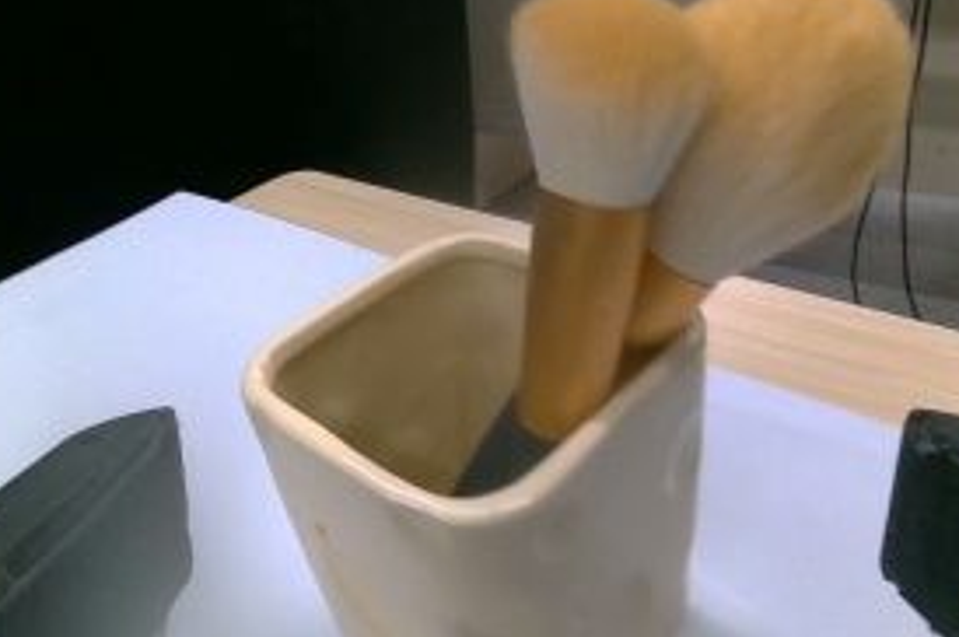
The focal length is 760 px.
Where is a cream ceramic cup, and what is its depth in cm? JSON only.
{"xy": [509, 589], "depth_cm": 13.6}
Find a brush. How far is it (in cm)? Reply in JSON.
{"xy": [607, 54], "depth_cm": 11.1}
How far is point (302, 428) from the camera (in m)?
0.147
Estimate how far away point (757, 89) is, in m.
0.118
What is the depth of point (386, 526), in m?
0.138
